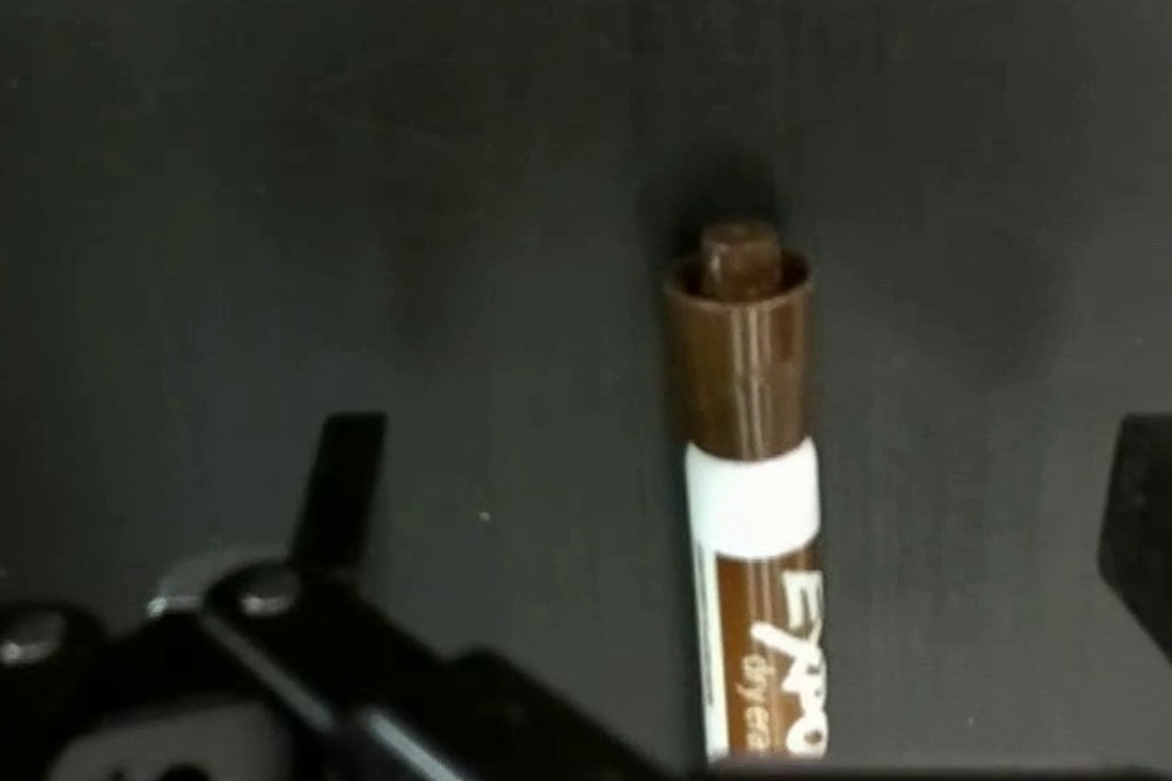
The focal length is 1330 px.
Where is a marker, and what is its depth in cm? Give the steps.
Pixel: (738, 293)
Edges: (688, 494), (818, 488)
Size in pixels = sqrt((818 - 688)**2 + (494 - 488)**2) = 130 px
True size ~ 1.8 cm
Distance = focal length * true size / size in pixels = 1330 * 1.8 / 130 = 18.4 cm
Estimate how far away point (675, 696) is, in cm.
20.9
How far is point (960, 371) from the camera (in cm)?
18.3
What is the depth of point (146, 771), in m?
0.111
